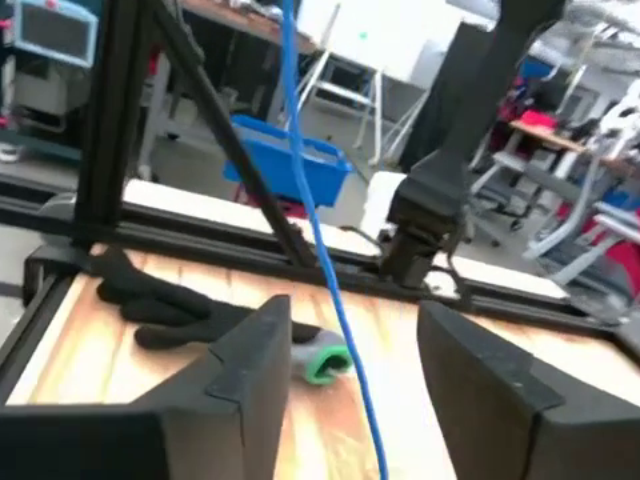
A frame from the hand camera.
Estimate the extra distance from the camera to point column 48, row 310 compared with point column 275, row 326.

Approx. 24.8 centimeters.

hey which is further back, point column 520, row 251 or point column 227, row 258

Point column 520, row 251.

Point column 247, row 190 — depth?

Approx. 43.9 centimeters.

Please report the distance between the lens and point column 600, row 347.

Approx. 62.5 centimeters.

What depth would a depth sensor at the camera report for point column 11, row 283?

Approx. 137.1 centimeters.

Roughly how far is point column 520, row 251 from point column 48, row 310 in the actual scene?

Approx. 378.4 centimeters.

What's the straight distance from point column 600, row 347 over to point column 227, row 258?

Approx. 55.0 centimeters.

